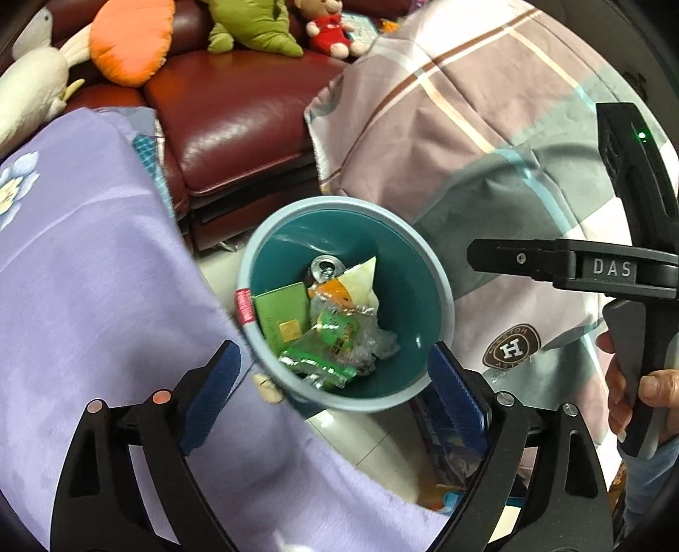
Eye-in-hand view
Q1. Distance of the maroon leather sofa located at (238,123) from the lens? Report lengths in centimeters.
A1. 35.6

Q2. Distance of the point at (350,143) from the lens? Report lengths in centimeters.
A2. 32.8

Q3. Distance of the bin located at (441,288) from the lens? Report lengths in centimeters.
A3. 28.7

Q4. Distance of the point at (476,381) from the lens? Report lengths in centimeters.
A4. 7.8

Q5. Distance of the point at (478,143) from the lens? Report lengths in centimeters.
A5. 24.6

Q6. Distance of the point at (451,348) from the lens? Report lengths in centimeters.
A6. 28.3

